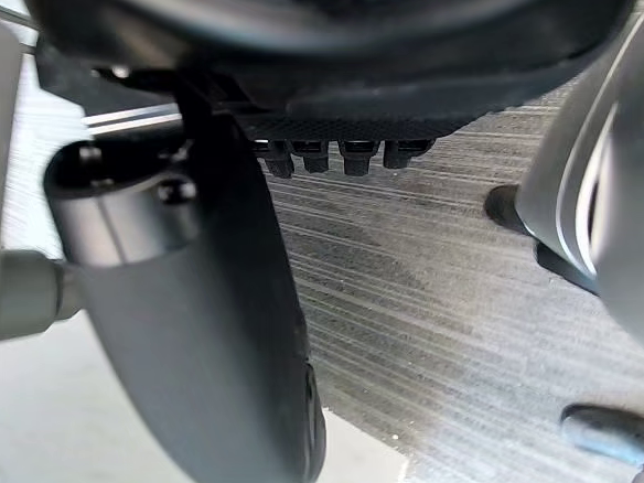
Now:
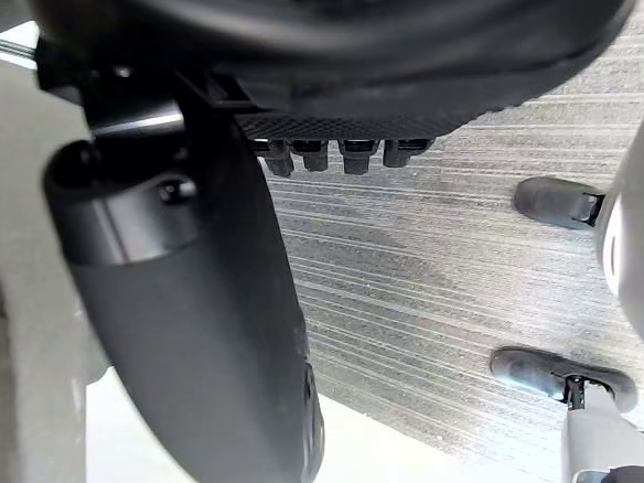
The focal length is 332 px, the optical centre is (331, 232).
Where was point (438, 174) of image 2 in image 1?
[416, 176]
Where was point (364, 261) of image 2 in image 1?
[340, 257]
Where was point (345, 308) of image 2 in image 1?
[318, 301]
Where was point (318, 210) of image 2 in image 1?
[301, 203]
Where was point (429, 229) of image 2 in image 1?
[404, 230]
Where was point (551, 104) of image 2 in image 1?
[529, 114]
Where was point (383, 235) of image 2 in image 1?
[360, 232]
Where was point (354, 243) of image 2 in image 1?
[332, 238]
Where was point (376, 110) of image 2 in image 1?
on the gripper
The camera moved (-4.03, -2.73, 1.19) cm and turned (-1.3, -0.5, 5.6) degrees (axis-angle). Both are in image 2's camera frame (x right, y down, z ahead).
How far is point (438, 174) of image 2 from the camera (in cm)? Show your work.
Same point in image 1: (416, 176)
Lens distortion: small
With the camera's turn undone = (416, 176) rotated by (1.3, 0.5, -5.6) degrees = (413, 160)
Disparity in x = 413 - 438 = -25 px
Pixels from centre = 413 - 331 = 82 px
Depth = (focal length * move right - pixels from centre * move ahead) / disparity = (332 * (-4.03) - 82 * 1.19) / (-25) = (-1337.96 - 97.58) / (-25) = -1435.54 / (-25) = 57.4 cm
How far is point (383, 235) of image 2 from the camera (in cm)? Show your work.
Same point in image 1: (360, 232)
Lens distortion: small
With the camera's turn undone = (360, 232) rotated by (1.3, 0.5, -5.6) degrees = (362, 221)
Disparity in x = 362 - 383 = -21 px
Pixels from centre = 362 - 331 = 31 px
Depth = (focal length * move right - pixels from centre * move ahead) / disparity = (332 * (-4.03) - 31 * 1.19) / (-21) = (-1337.96 - 36.89) / (-21) = -1374.85 / (-21) = 65.5 cm
